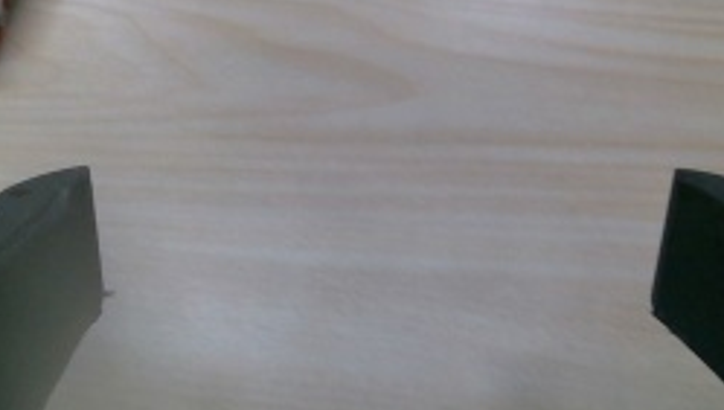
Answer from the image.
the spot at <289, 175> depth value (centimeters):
15.1
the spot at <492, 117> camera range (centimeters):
16.1
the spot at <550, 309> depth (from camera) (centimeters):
13.8
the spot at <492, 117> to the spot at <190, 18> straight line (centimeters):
8.8
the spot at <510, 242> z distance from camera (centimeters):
14.5
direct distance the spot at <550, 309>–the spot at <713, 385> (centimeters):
3.3
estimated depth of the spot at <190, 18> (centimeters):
17.4
